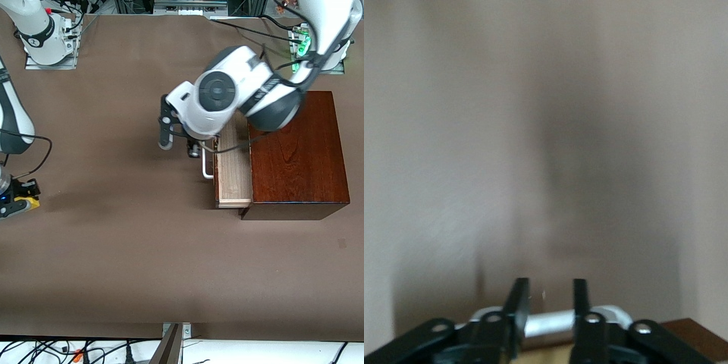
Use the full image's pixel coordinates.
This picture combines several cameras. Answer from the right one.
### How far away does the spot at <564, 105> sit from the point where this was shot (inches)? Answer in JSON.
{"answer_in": 14.8}

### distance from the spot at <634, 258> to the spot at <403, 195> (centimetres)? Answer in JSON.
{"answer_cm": 29.4}

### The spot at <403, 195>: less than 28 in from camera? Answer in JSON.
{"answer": true}

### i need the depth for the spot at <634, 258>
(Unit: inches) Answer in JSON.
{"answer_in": 15.0}

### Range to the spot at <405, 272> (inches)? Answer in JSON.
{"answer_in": 13.5}

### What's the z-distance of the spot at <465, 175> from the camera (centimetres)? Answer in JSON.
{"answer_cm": 35.6}

